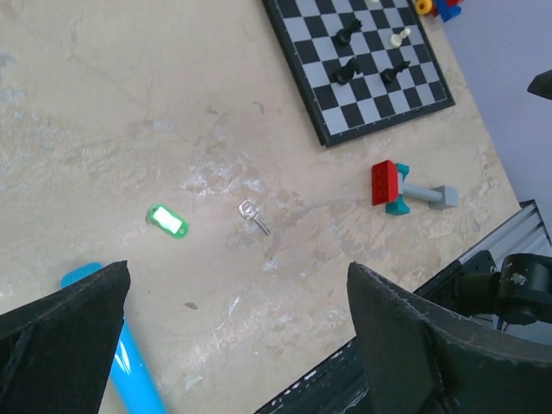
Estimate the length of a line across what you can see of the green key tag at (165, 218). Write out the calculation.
True size ≈ 4.9 cm
Endpoints: (149, 209), (186, 232)
Size in pixels = √((186 − 149)² + (232 − 209)²) = 44 px
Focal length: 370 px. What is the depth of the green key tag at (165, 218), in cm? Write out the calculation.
Depth = focal length × true size ÷ size in pixels = 370 × 4.9 ÷ 44 = 41.2 cm
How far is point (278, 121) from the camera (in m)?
0.509
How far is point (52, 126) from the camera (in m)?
0.383
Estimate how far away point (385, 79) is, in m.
0.587
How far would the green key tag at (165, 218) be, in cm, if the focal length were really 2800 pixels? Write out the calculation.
Depth = focal length × true size ÷ size in pixels = 2800 × 4.9 ÷ 44 = 311.8 cm
